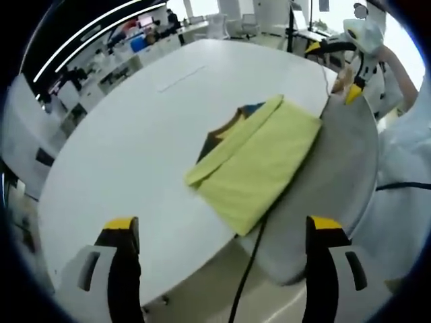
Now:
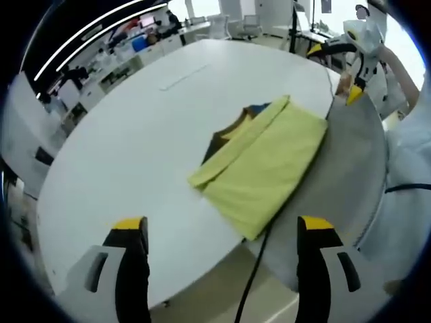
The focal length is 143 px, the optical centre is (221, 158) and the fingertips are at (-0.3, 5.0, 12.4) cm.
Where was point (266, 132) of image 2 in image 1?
[260, 131]
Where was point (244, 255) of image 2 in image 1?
[237, 251]
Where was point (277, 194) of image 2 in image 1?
[269, 192]
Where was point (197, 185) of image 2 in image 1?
[192, 183]
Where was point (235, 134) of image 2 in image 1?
[229, 134]
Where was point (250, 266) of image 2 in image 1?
[244, 263]
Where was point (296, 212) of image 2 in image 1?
[289, 210]
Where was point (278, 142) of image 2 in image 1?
[271, 141]
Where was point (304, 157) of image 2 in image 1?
[296, 155]
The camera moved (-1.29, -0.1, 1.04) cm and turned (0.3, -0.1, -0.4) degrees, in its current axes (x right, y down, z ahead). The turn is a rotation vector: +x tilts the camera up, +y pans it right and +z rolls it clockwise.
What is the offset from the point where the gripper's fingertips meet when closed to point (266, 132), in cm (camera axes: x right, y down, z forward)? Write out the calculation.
Same point in image 1: (260, 131)
Lens distortion: small
Without the rotation = (260, 131) rotated by (-0.3, 0.1, 0.4) degrees = (260, 132)
Parallax in x = 260 − 266 = -6 px, too small to triangulate
Estimated depth ≈ 33.0 cm
Right of the camera ≈ 10.9 cm
Down from the camera ≈ -6.1 cm
Offset = (right, down, depth) − fingertips = (10.9, -6.1, 33.0) − (-0.3, 5.0, 12.4) = (11.2, -11.1, 20.6) cm
Between the fingers? no
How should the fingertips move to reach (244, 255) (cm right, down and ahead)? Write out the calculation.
Same point in image 1: (237, 251)
Lens distortion: too large to triangulate
Estimated depth ≈ 20.9 cm
Right of the camera ≈ 4.2 cm
Down from the camera ≈ 17.3 cm
Offset = (right, down, depth) − fingertips = (4.2, 17.3, 20.9) − (-0.3, 5.0, 12.4) = (4.5, 12.3, 8.5) cm
Between the fingers? no
